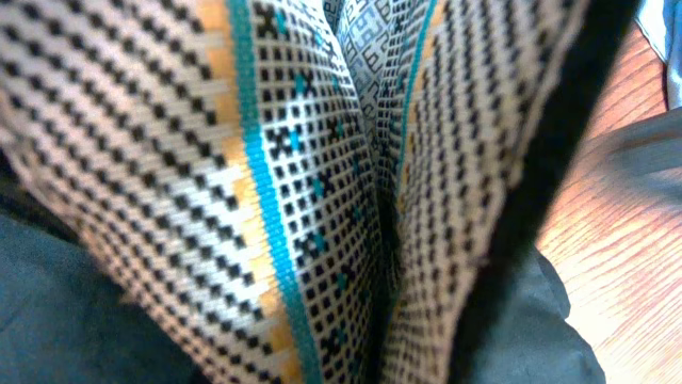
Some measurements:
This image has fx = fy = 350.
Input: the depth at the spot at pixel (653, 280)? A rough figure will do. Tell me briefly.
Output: Maybe 27 centimeters.
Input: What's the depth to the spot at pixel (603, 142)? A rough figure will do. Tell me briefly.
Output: Maybe 25 centimeters.
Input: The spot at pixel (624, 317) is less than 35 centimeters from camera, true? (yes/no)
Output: Yes
